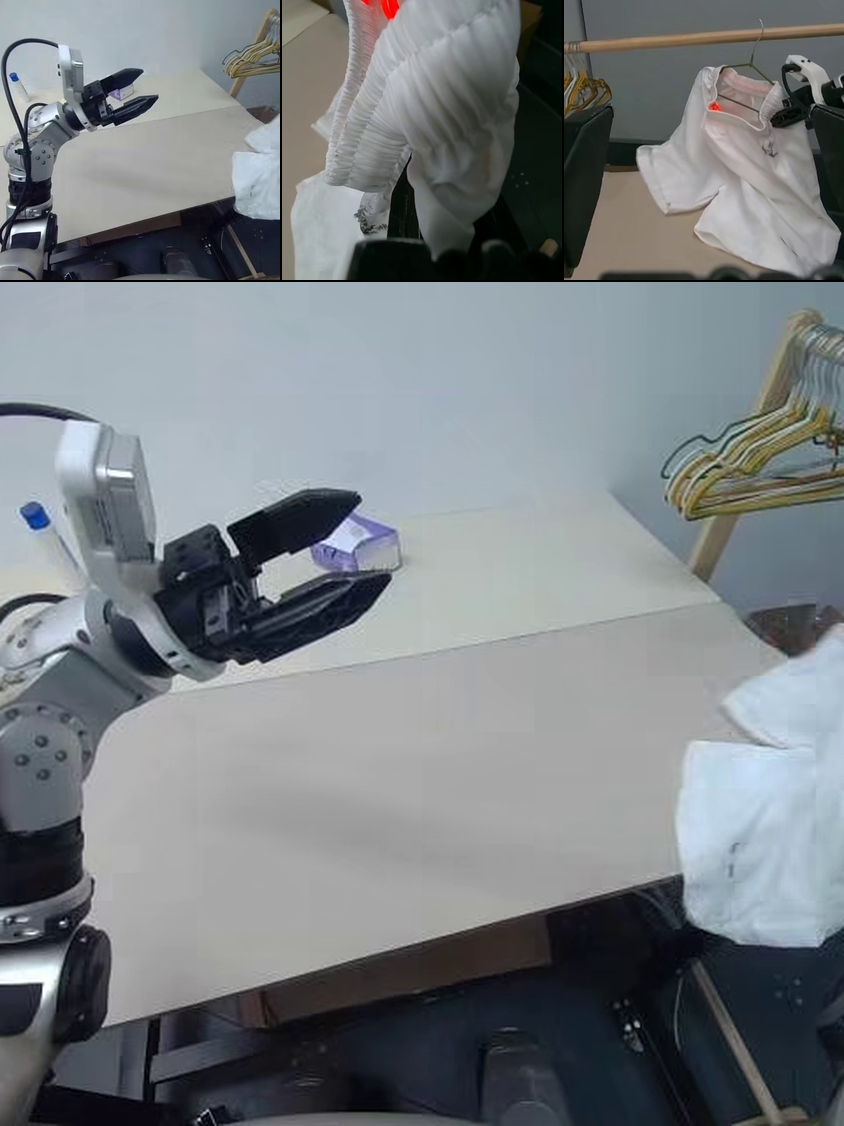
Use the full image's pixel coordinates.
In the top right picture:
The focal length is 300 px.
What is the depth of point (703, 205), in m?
0.539
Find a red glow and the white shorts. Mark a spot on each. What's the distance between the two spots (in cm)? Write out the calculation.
Red glow: at (713, 106), depth ≈ 55.0 cm
White shorts: at (743, 174), depth ≈ 52.3 cm
Difference in the image plane ≈ 13.0 cm
Depth difference = 55.0 − 52.3 = 2.7 cm
Distance = √(difference in the image plane² + depth difference²) = √(13.0² + 2.7²) = 13.3 cm
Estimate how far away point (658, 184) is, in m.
0.585
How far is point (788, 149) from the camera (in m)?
0.495
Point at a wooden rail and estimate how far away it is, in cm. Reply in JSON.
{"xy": [691, 37], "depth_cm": 64.7}
